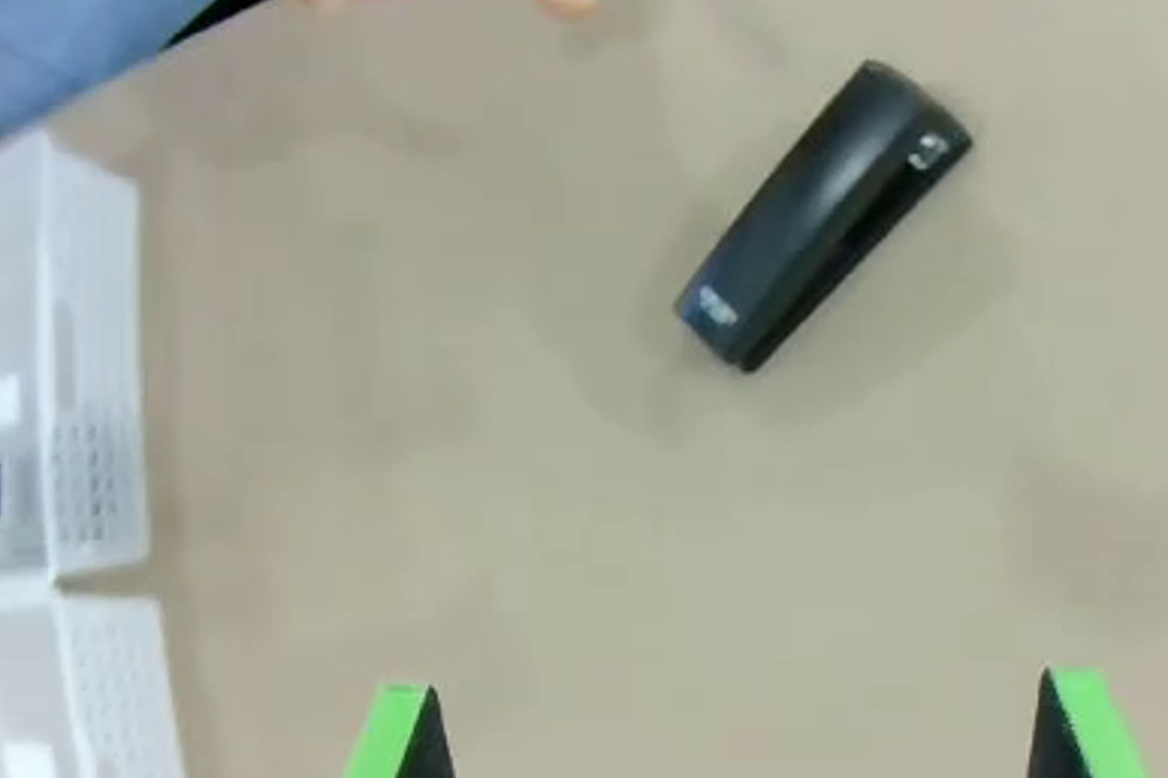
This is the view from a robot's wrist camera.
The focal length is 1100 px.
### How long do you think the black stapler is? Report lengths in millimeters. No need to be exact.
112 millimetres

